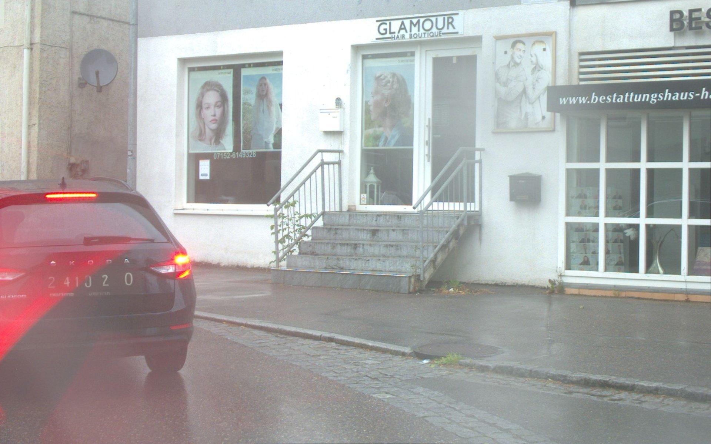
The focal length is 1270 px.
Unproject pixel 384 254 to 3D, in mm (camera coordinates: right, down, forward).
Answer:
(404, 472, 16409)

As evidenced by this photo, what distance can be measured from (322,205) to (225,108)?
8.62 feet

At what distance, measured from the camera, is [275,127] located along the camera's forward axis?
19.2m

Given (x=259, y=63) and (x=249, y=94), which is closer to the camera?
(x=259, y=63)

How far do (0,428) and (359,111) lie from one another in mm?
10696

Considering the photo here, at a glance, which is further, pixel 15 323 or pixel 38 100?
pixel 38 100

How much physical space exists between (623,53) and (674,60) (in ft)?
2.28

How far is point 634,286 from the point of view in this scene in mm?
15320

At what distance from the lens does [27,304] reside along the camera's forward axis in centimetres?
823

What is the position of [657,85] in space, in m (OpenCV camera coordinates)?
(3.71, -1.60, 15.48)

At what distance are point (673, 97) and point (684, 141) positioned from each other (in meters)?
1.23

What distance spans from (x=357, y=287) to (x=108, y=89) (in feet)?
30.1

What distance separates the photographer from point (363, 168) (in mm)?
18122

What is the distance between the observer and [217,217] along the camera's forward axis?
64.3ft

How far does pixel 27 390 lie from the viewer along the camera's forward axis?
8.33 m

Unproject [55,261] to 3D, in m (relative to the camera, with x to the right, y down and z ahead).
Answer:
(-1.97, 0.29, 8.42)

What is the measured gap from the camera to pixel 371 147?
1823 centimetres

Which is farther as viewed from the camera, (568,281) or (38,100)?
(38,100)

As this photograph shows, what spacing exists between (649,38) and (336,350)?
672 centimetres

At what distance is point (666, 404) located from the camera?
29.0ft

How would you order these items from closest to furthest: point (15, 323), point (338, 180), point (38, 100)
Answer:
point (15, 323) < point (338, 180) < point (38, 100)

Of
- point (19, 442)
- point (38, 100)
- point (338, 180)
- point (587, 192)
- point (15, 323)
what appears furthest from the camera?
point (38, 100)

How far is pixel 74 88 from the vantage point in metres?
22.5
